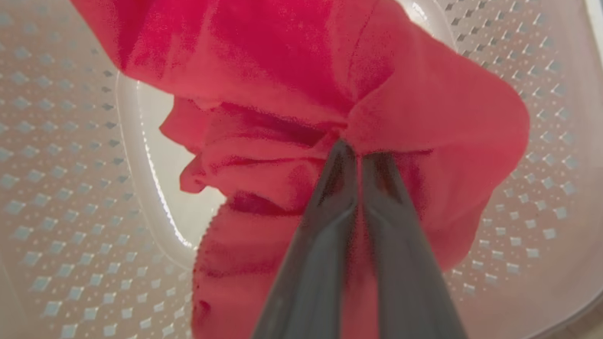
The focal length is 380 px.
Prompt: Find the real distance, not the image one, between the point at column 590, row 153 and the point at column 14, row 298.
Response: 28.0 centimeters

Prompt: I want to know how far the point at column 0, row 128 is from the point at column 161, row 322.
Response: 12.4 centimeters

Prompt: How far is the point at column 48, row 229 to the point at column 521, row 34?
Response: 28.2 centimeters

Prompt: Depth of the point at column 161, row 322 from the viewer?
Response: 22.7 centimeters

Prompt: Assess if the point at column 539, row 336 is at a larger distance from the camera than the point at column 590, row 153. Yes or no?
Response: no

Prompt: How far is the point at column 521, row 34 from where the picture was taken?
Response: 20.9 centimeters

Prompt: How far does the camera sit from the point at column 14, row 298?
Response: 18.3 centimeters

